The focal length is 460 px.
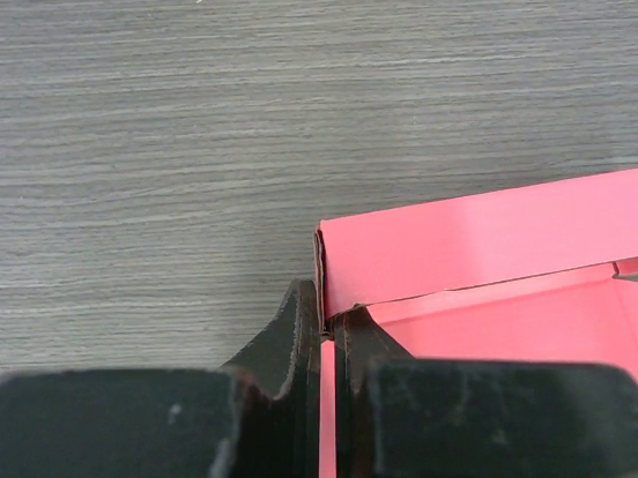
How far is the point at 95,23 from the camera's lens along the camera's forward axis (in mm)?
215

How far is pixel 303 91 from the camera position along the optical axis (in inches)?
8.07

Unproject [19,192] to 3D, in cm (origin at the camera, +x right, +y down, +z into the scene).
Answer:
(-13.3, -2.1, 20.5)

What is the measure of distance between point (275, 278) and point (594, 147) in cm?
15.1

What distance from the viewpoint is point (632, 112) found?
0.641 ft

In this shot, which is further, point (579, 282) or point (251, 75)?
point (251, 75)

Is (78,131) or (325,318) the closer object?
(325,318)

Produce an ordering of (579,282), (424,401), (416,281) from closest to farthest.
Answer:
(424,401) → (416,281) → (579,282)

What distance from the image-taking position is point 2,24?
0.712 ft

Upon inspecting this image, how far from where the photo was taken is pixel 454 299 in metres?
0.179

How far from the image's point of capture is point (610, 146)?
0.194 m

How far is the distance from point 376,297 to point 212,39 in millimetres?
165

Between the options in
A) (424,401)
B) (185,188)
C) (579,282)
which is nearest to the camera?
(424,401)

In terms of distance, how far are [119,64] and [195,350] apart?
0.135 meters

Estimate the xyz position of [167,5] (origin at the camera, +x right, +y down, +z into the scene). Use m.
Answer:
(-0.071, -0.110, 0.215)

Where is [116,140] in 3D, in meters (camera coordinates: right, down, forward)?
(-0.091, -0.044, 0.206)

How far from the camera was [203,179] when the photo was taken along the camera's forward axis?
0.201 metres

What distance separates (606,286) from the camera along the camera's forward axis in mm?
179

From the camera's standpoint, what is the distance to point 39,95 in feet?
0.692

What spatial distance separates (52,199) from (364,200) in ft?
0.451

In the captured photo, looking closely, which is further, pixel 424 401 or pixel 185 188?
pixel 185 188

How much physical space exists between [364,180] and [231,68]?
0.263 ft

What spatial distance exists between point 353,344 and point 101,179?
159mm
